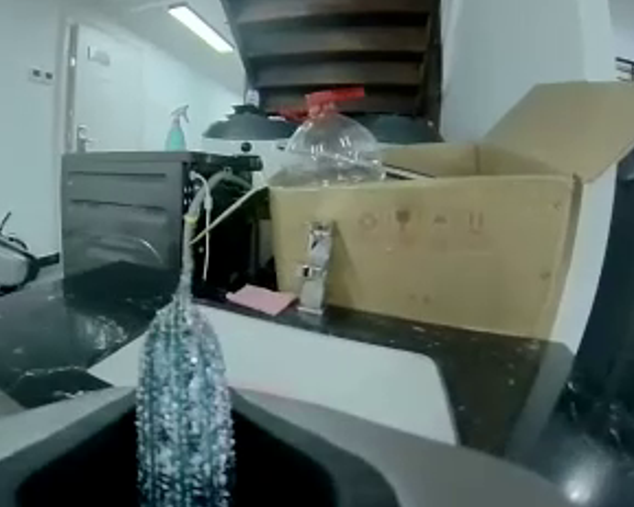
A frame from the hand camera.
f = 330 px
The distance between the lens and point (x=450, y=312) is 0.655 meters.
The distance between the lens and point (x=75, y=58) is 1.870 meters.
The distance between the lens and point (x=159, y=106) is 3.029 meters.
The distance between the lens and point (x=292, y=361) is 0.487 meters.
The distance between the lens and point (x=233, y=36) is 1.931 meters.
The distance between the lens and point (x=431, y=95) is 2.369 meters.
